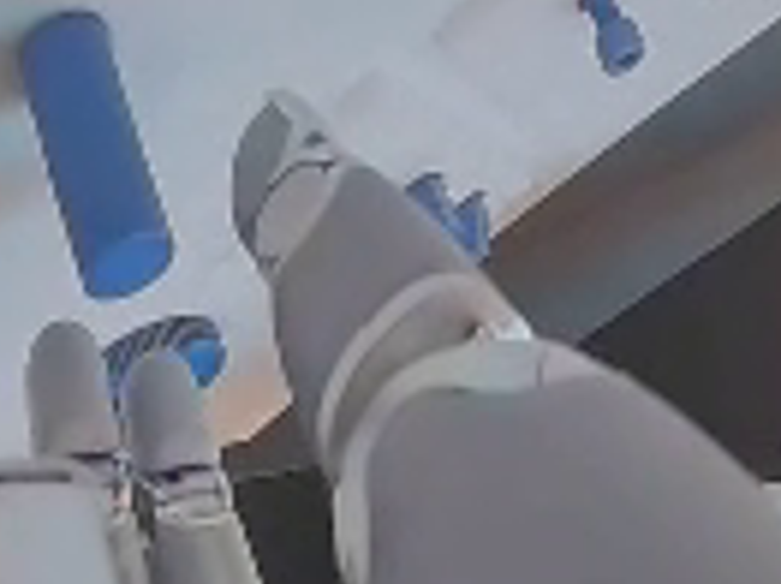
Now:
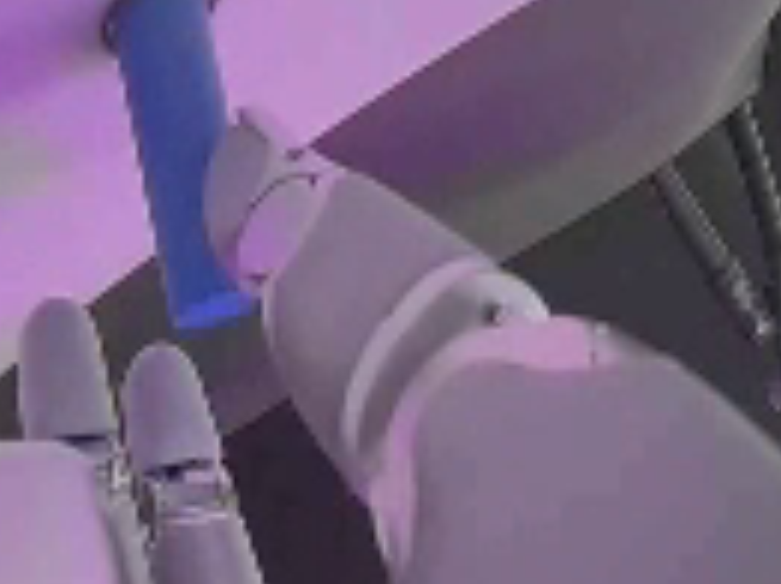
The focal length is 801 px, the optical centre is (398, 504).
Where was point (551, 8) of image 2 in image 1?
out of view
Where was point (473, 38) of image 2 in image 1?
out of view
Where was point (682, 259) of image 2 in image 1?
out of view
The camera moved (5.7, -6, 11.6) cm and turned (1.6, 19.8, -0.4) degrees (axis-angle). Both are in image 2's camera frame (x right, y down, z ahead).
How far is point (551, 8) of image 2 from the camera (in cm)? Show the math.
Match in image 1: out of view, so can't triangulate
Depth by eye: about 22.7 cm
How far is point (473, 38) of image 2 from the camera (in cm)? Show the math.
Match in image 1: out of view, so can't triangulate
Depth by eye: about 21.8 cm
